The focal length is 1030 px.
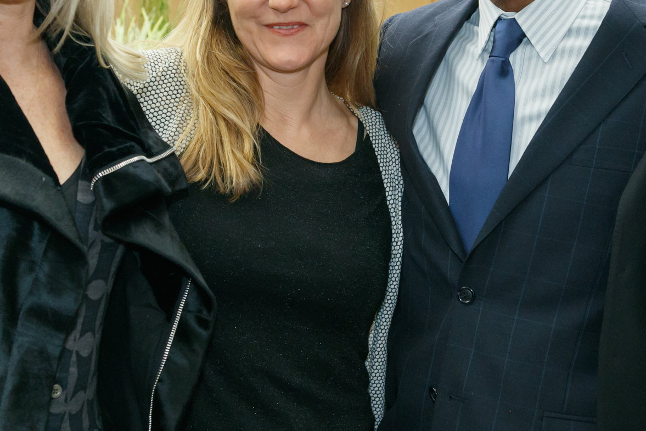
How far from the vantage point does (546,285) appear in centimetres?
178

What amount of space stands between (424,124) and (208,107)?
1.48 feet

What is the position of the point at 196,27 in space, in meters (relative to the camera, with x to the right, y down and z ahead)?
(-0.26, -0.38, 2.09)

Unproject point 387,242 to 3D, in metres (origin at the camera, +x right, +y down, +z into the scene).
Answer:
(0.12, 0.05, 1.97)

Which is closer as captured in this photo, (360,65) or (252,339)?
(252,339)

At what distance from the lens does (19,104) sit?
165cm

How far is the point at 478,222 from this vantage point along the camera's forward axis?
188 cm

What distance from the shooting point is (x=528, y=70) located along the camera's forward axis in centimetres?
198

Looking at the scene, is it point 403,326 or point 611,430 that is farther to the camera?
point 403,326

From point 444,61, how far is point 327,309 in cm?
62

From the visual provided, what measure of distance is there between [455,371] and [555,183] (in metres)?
0.38

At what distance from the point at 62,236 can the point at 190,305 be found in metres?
0.27

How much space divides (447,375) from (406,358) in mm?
128

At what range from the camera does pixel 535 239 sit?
5.88 ft

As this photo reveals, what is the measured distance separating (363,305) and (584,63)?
597mm

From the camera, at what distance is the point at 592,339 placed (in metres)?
1.78

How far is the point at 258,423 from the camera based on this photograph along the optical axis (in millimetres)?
1810

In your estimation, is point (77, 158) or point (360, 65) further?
point (360, 65)

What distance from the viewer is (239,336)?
1815 mm

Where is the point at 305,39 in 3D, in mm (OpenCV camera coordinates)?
(-32, -335, 1955)

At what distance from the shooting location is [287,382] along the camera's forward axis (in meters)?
1.82
